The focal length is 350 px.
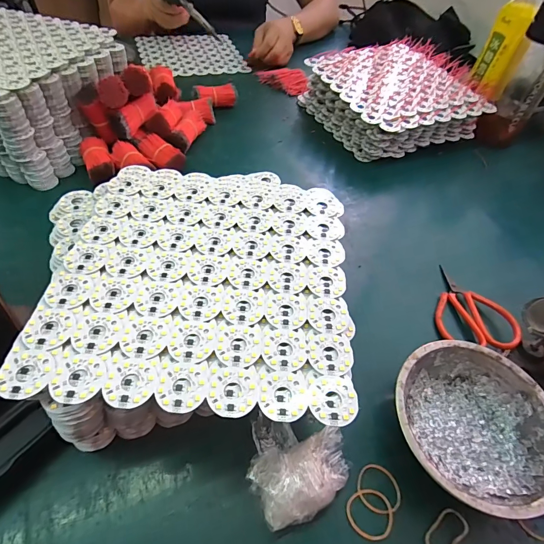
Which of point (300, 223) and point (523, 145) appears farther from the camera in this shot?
point (523, 145)

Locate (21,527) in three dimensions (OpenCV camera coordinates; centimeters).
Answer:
(-17.2, 17.5, 24.1)

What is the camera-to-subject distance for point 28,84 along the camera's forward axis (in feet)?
1.309

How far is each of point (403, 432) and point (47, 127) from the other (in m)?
0.511

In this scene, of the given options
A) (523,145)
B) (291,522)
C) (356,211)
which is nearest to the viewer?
(291,522)

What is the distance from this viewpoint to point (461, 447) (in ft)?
0.954

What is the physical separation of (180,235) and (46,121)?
0.290m

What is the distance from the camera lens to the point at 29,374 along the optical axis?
0.210 m

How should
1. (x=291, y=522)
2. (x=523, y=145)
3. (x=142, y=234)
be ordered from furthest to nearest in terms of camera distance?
(x=523, y=145) > (x=142, y=234) > (x=291, y=522)

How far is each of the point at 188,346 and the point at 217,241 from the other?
97 mm

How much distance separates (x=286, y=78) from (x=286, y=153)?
0.236 meters

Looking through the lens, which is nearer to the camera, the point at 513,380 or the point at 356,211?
the point at 513,380

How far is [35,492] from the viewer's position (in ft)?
0.841

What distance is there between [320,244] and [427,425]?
17.9cm

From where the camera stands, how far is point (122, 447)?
278mm

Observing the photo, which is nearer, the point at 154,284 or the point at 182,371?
the point at 182,371

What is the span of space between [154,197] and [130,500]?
24.1cm

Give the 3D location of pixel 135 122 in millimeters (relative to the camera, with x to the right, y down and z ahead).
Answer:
(-188, -205, 483)

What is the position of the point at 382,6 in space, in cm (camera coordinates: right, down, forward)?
(24.2, -58.4, 77.4)

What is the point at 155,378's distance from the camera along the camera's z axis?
21.5 centimetres

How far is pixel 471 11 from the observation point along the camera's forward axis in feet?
2.322

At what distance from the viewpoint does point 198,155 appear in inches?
20.63

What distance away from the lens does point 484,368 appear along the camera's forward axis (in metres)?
0.315
